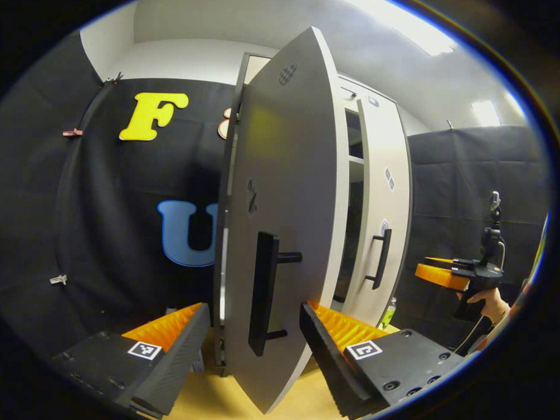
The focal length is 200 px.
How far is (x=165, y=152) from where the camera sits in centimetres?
73.0

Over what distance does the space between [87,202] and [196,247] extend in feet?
1.909

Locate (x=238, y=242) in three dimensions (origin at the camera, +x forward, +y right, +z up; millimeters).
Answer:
(339, -75, -66)

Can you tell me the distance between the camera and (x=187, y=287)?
79.7cm

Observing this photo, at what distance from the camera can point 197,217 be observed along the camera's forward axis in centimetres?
81.8

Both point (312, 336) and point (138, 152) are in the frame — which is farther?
point (138, 152)

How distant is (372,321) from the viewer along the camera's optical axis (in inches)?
20.21

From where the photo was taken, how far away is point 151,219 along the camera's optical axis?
715 mm

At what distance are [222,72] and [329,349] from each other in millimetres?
1315

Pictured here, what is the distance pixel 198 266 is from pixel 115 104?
1036 millimetres

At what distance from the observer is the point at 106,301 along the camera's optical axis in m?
0.569

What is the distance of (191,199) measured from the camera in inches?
31.57

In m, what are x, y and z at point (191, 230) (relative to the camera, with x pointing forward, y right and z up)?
(0.806, -0.398, -0.103)

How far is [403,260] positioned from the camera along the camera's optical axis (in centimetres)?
49.4

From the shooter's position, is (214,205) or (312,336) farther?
(214,205)

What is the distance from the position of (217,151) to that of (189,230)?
443 millimetres

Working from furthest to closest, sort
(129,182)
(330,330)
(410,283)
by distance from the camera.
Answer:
(410,283), (129,182), (330,330)

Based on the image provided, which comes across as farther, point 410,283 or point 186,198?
point 410,283

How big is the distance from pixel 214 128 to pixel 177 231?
0.586 meters

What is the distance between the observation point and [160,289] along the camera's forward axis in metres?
0.730

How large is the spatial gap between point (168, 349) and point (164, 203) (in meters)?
0.824

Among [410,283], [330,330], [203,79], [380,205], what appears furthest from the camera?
[410,283]

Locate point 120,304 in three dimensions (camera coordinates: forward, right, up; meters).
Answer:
(0.613, -0.778, -0.545)
